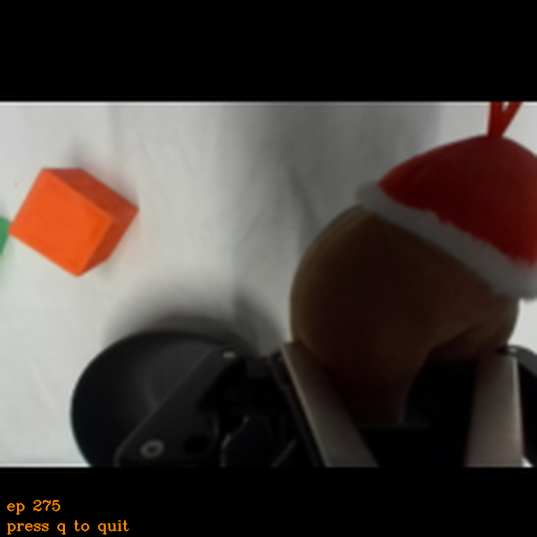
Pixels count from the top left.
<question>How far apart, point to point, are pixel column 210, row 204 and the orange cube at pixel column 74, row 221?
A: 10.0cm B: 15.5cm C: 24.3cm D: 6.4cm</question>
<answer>A</answer>
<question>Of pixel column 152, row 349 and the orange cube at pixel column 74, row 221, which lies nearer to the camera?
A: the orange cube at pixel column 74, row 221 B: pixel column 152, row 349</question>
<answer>A</answer>
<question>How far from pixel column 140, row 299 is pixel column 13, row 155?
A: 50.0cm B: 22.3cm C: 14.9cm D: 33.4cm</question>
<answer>C</answer>
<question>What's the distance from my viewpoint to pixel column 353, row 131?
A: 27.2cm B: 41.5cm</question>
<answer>A</answer>
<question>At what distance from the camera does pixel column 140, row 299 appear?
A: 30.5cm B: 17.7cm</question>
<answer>A</answer>
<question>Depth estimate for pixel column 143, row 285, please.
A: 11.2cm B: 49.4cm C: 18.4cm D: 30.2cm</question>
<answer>D</answer>
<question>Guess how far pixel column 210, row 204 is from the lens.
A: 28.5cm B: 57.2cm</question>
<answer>A</answer>
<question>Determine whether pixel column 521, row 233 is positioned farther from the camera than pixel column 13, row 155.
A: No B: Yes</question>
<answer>A</answer>
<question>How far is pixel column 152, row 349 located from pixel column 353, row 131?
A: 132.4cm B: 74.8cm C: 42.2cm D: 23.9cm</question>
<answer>D</answer>
